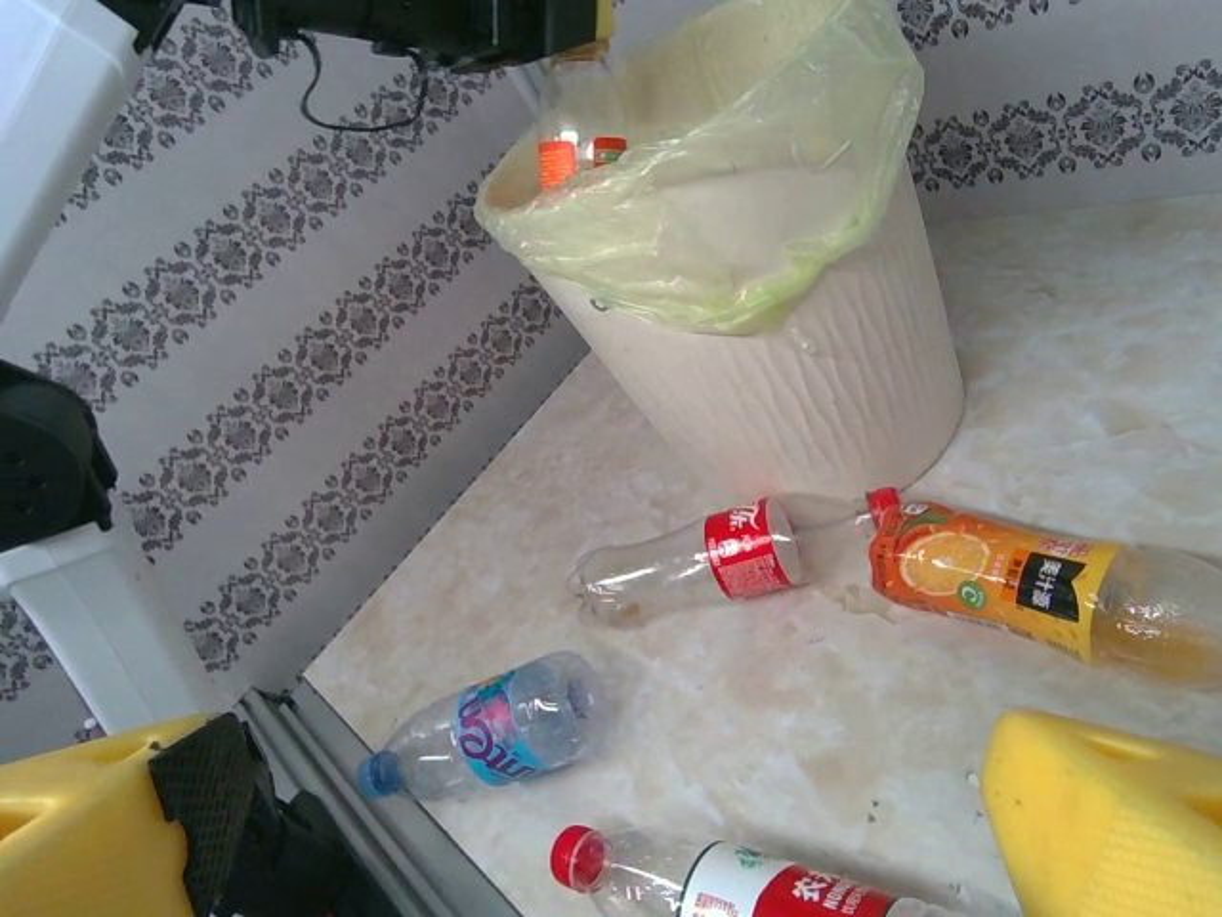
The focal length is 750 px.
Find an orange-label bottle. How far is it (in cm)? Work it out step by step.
Pixel: (948, 562)
Opposite edges: (870, 546), (1096, 601)
Span in the image = √((1096 − 870)² + (601 − 546)²) = 233 px
Actual span ≈ 11.7 cm
Depth = focal length × actual span ÷ span in the image = 750 × 11.7 ÷ 233 = 37.7 cm
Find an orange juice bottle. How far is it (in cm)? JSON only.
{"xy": [1138, 610], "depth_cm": 33.8}
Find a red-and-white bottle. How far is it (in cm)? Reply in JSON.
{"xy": [638, 874], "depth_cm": 41.2}
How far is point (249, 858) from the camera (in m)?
0.471
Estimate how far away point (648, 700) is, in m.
0.519
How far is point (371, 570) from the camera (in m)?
0.873
